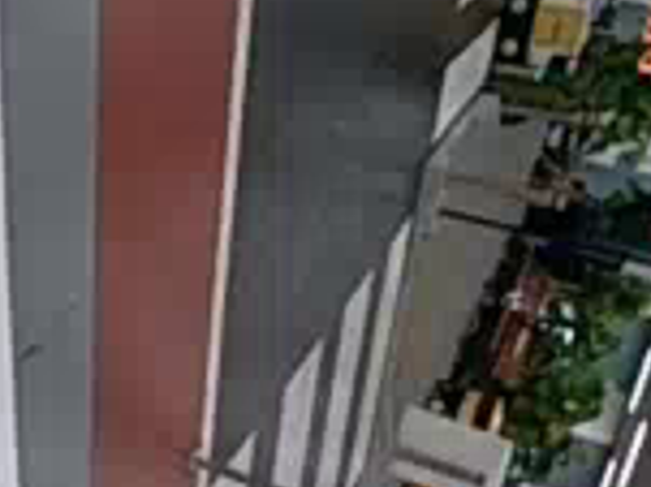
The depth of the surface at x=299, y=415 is 5.15 meters.
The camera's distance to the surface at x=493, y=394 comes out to 10.25 meters.
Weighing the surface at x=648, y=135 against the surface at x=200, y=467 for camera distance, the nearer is the surface at x=200, y=467.
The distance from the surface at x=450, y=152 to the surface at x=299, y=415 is 2.88 meters.
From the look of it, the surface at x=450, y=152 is 7.29 meters from the camera.
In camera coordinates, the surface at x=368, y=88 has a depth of 4.82 meters.
